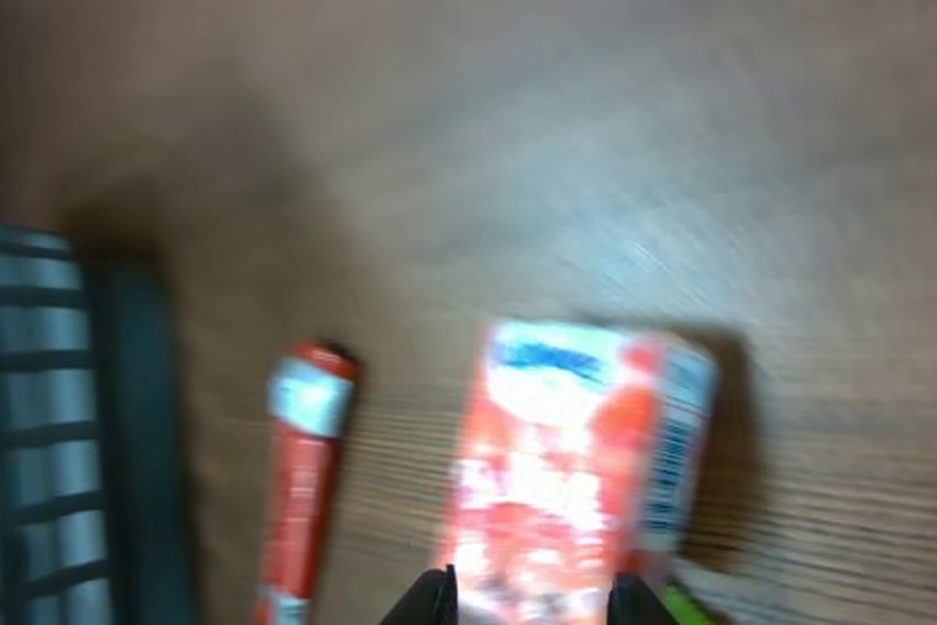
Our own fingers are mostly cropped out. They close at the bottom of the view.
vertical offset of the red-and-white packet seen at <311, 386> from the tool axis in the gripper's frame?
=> 4.1 cm down.
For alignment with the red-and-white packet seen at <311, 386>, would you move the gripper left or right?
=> Left.
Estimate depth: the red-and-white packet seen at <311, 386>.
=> 24.8 cm.
